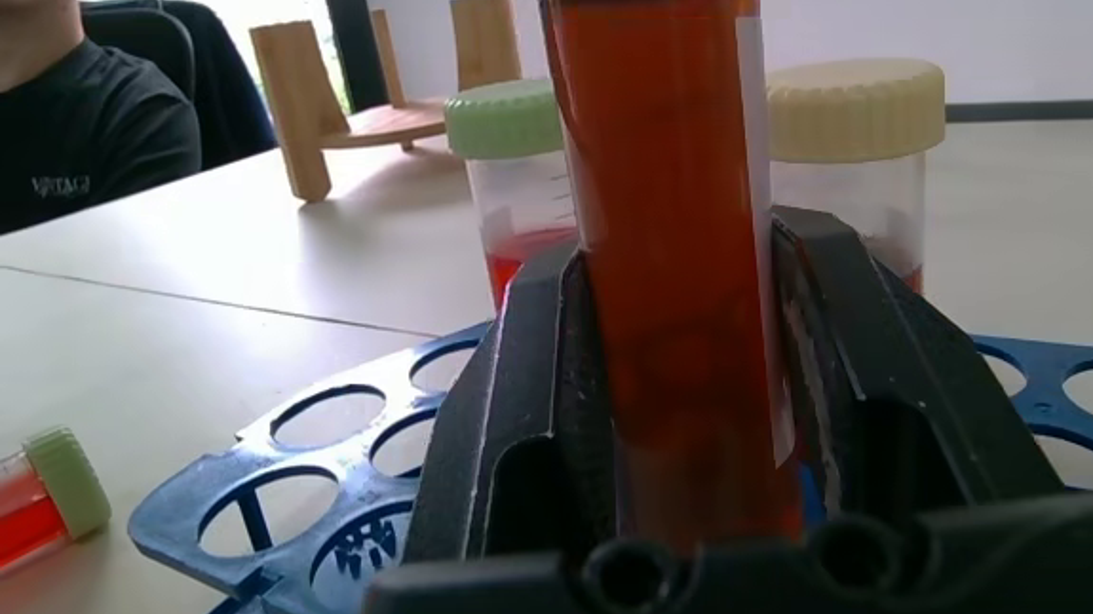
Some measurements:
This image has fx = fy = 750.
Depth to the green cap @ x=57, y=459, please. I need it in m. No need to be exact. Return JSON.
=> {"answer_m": 0.22}
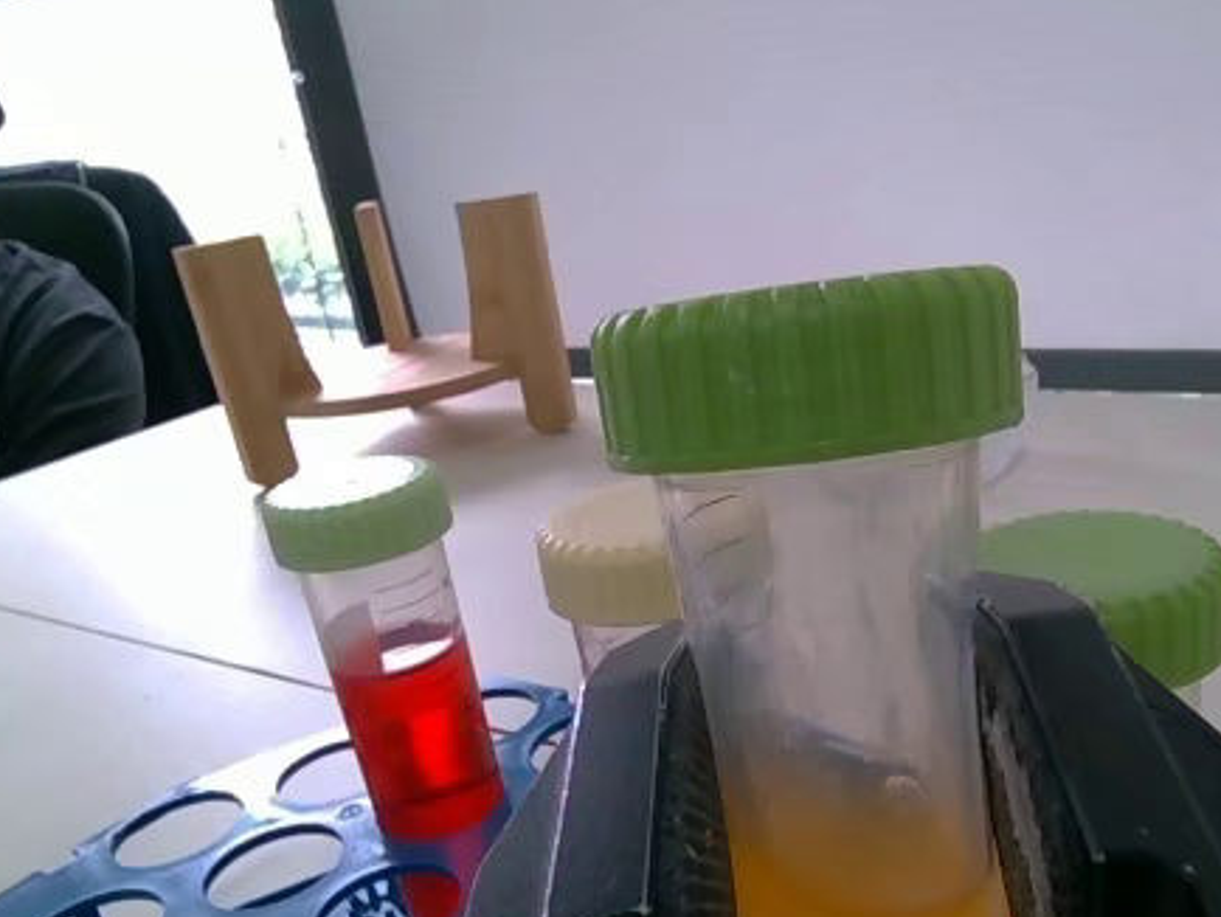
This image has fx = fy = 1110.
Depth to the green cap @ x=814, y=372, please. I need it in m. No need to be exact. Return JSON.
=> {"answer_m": 0.08}
